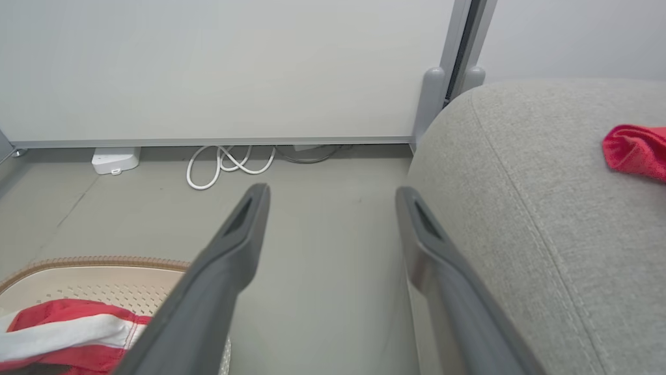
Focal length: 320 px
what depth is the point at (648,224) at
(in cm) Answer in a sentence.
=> The camera sees the point at (648,224) at a depth of 18.1 cm.
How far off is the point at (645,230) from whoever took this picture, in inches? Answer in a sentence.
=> The range from the camera to the point at (645,230) is 7.1 in.
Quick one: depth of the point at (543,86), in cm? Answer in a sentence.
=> The z-distance from the camera to the point at (543,86) is 32.0 cm.
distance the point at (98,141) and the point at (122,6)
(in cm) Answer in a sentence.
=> From the point at (98,141) to the point at (122,6) it is 32.3 cm.
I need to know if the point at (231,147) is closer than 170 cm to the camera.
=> Yes.
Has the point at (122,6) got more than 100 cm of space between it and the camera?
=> No.
